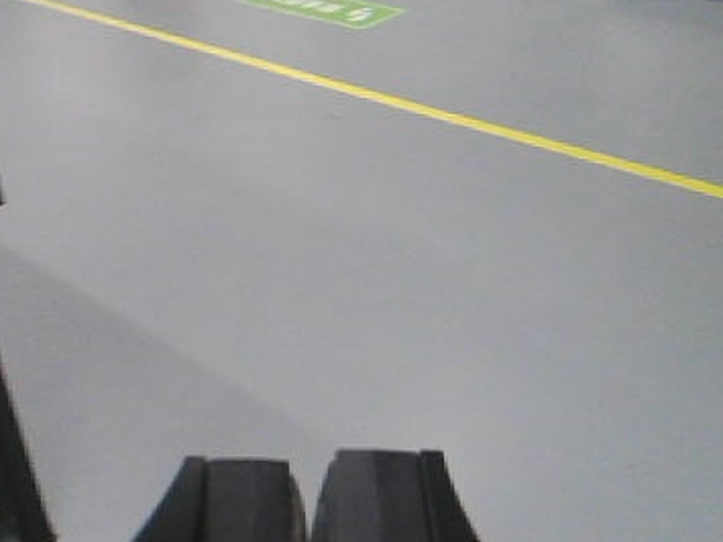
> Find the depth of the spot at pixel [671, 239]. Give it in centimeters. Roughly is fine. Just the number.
233
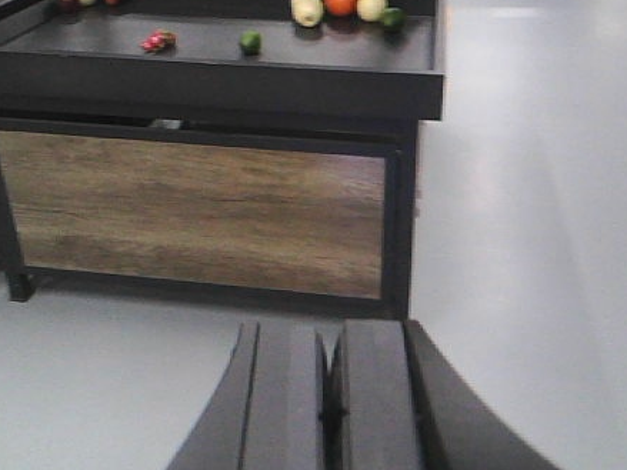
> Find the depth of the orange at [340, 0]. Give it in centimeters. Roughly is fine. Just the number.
181
